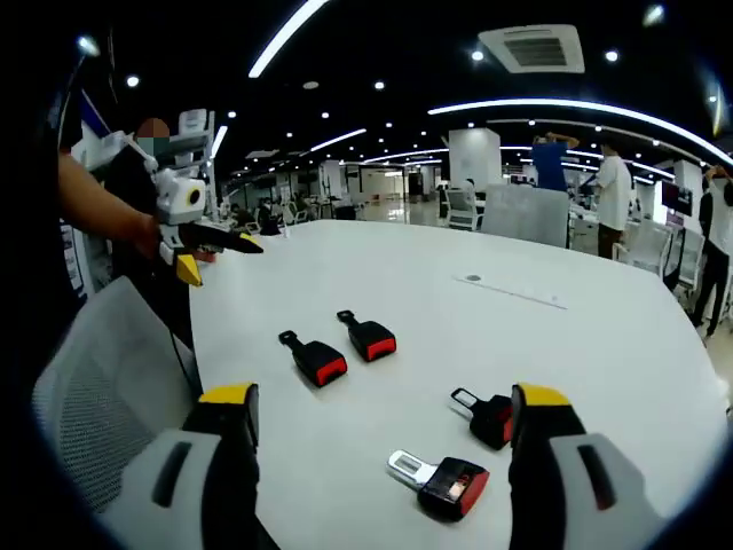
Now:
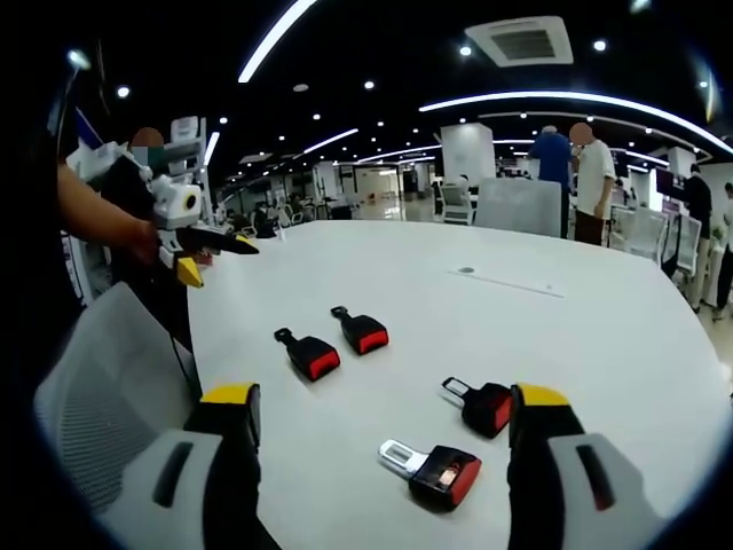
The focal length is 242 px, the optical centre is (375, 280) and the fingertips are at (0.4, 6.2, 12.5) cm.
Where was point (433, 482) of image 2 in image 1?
[443, 494]
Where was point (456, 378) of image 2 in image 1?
[465, 389]
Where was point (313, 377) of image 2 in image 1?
[319, 383]
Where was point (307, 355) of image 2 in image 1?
[314, 361]
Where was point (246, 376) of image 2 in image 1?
[251, 379]
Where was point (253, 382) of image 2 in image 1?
[252, 382]
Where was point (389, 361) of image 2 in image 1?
[398, 369]
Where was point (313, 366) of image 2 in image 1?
[320, 372]
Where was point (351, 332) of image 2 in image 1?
[358, 338]
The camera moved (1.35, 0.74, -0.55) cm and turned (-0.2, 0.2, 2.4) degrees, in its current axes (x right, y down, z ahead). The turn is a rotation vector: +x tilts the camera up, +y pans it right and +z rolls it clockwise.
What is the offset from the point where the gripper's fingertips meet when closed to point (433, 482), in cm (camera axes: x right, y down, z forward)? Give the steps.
Match in image 1: (443, 494)
Lens distortion: too large to triangulate
Depth ≈ 12.8 cm
Right of the camera ≈ 4.3 cm
Down from the camera ≈ 15.0 cm
From the fingertips = (right, down, depth) - fingertips = (4.3, 15.0, 12.8) - (0.4, 6.2, 12.5) = (3.9, 8.8, 0.3) cm
Between the fingers? no
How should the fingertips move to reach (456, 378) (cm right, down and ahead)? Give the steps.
Match in image 1: (465, 389)
Lens distortion: too large to triangulate
Depth ≈ 25.0 cm
Right of the camera ≈ 9.3 cm
Down from the camera ≈ 11.3 cm
From the fingertips = (right, down, depth) - fingertips = (9.3, 11.3, 25.0) - (0.4, 6.2, 12.5) = (8.9, 5.1, 12.5) cm
Between the fingers? no
